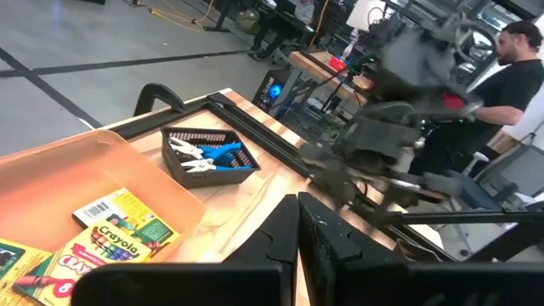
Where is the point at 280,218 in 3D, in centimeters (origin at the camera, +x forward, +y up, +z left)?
(7.9, -1.8, -0.2)

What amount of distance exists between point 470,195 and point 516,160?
0.712 m

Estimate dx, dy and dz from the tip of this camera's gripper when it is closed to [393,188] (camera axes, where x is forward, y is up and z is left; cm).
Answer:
(20.5, -1.7, -12.6)

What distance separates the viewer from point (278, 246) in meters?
0.063

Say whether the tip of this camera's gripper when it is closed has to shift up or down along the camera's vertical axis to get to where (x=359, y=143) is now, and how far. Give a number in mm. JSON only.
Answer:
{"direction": "up", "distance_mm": 33}

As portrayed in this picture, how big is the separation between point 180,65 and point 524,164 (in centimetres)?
357.1

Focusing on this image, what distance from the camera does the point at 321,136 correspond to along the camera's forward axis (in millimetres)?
2843

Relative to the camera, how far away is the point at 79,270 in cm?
27.0

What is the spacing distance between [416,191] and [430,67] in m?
0.136

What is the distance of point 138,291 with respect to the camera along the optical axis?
0.115 feet

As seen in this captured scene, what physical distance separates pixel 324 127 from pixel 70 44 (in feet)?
8.180

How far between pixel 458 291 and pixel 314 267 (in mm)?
46

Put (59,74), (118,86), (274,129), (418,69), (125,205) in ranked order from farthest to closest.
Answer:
(118,86) > (59,74) > (274,129) > (125,205) > (418,69)

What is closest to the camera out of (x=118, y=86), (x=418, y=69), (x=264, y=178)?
(x=418, y=69)

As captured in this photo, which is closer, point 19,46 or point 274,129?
point 274,129

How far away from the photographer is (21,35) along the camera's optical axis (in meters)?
2.128

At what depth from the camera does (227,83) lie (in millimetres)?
3202

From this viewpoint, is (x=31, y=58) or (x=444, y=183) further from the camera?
(x=31, y=58)

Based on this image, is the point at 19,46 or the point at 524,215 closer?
the point at 524,215

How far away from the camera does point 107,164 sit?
1.314 ft

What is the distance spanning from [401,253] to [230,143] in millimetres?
419

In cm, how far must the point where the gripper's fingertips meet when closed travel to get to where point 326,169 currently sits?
24.0

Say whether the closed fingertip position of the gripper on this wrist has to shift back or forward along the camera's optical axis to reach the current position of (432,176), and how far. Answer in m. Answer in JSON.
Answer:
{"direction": "forward", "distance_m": 0.192}

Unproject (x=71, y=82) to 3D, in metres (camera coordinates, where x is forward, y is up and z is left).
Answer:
(1.971, 0.532, 1.461)

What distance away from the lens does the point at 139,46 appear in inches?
115.93

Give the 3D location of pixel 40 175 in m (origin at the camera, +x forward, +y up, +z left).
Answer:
(0.335, -0.024, 0.288)

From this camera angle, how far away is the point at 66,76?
1997 mm
